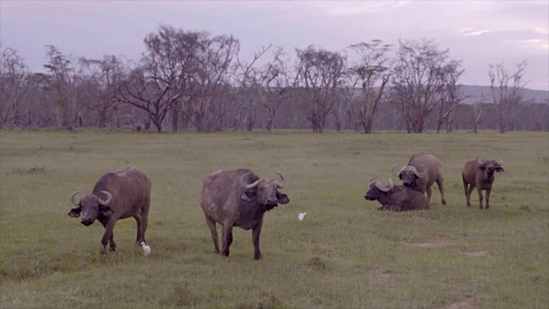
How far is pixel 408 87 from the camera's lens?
6900 centimetres

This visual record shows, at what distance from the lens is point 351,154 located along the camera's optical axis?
31.3 meters

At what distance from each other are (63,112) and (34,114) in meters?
15.7

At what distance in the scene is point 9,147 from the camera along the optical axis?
101 ft

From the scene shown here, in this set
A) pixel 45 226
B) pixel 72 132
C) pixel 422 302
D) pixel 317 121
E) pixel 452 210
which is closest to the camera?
pixel 422 302

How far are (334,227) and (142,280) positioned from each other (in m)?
5.47

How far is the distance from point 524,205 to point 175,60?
44.7 m

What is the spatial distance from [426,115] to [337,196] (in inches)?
2077

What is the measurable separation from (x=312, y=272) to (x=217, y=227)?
12.2ft

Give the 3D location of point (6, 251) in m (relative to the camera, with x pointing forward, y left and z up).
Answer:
(9.75, 4.22, -1.53)

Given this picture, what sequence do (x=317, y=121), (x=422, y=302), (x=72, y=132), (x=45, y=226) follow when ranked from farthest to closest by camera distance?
(x=317, y=121)
(x=72, y=132)
(x=45, y=226)
(x=422, y=302)

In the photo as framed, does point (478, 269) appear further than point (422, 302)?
Yes

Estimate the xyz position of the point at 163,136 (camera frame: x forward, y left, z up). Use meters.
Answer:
(42.81, 7.67, 1.21)

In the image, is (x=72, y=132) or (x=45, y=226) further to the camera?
(x=72, y=132)

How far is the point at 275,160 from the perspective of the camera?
27953 mm

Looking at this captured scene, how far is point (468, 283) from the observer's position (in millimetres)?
8906

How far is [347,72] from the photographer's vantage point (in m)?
66.8

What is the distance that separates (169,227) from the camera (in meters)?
12.4

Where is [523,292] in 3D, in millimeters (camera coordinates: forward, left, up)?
(8469, -3406, -1882)

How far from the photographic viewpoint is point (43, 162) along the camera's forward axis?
24891 mm

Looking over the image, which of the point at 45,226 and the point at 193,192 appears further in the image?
the point at 193,192

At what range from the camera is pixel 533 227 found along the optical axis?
13.2 meters

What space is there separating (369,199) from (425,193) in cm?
281
